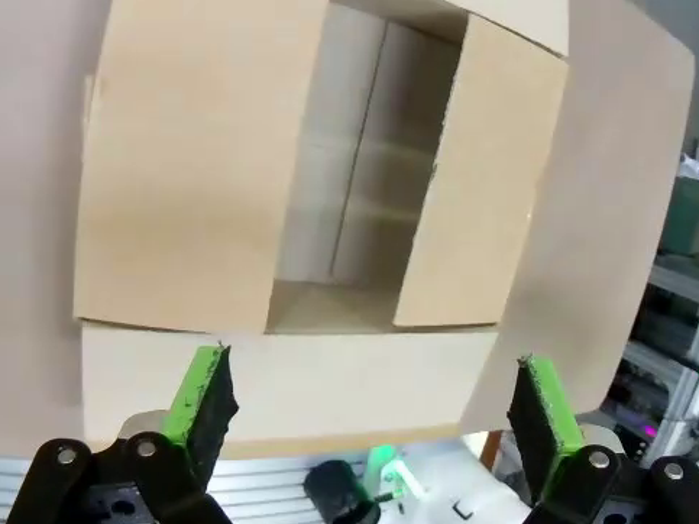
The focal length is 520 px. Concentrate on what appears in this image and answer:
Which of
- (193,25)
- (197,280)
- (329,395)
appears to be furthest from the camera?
(329,395)

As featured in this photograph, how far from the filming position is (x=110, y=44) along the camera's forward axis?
264 millimetres

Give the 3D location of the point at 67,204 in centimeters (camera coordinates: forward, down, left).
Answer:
(36.9, -4.3, 22.1)

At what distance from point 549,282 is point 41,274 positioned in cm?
63.0

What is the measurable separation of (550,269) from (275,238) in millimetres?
483

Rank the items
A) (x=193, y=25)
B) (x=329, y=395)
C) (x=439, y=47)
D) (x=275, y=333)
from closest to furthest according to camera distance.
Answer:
1. (x=193, y=25)
2. (x=275, y=333)
3. (x=329, y=395)
4. (x=439, y=47)

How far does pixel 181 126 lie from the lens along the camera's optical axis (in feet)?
0.989

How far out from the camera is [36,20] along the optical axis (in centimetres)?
31.3

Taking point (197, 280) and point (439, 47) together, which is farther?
point (439, 47)

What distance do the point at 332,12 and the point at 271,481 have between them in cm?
65.4

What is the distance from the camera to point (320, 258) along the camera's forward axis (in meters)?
0.502

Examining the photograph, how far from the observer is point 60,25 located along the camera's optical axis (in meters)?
0.323

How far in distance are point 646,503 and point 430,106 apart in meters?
0.469

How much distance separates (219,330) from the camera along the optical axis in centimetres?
35.7

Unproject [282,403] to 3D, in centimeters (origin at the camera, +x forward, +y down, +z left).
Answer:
(41.5, 11.5, 5.4)

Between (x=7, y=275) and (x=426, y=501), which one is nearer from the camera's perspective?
(x=7, y=275)

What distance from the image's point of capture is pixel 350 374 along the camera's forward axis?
43.6 centimetres

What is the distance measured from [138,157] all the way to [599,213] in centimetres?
66.7

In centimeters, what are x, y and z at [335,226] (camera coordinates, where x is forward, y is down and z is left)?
(49.8, -3.4, 1.4)

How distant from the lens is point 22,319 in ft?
1.232

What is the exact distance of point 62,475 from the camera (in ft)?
0.288

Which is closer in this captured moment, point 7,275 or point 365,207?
point 7,275

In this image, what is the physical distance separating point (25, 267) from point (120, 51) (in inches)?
8.05
